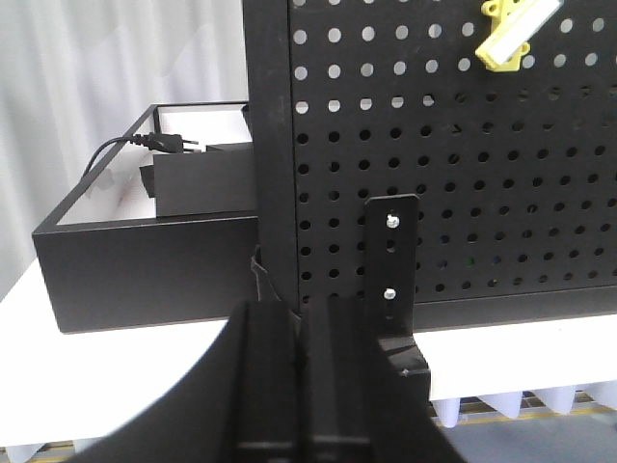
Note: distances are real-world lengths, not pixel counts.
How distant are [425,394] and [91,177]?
0.289 m

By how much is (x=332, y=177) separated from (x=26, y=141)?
88.7cm

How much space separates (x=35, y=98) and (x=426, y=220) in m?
0.914

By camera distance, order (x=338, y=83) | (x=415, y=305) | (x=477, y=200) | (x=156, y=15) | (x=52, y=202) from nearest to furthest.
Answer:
(x=338, y=83) → (x=477, y=200) → (x=415, y=305) → (x=156, y=15) → (x=52, y=202)

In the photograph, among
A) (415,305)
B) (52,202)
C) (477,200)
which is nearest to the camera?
(477,200)

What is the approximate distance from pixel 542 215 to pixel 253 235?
16.6 cm

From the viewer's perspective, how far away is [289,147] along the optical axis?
9.41 inches

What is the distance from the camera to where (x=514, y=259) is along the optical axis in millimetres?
280

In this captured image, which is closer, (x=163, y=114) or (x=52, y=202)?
(x=163, y=114)

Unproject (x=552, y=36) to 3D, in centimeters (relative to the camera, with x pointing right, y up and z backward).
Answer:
(12.2, 8.4, -23.0)

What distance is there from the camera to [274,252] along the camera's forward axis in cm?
26.2

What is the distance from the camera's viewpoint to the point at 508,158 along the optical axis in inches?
10.01

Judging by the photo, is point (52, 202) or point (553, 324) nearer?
point (553, 324)

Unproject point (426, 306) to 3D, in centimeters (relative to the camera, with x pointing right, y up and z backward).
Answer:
(7.7, -5.7, -28.7)

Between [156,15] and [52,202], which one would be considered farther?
[52,202]

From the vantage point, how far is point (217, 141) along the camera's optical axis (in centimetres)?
63.3

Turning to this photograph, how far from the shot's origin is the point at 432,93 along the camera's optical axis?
23.6cm

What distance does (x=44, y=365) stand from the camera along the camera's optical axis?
0.935 ft

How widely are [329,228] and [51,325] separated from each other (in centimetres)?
20.0

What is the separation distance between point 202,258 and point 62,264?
0.270ft

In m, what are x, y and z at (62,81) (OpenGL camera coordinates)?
(-0.448, 0.247, -0.910)

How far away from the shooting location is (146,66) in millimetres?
931

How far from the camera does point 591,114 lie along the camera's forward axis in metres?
0.248
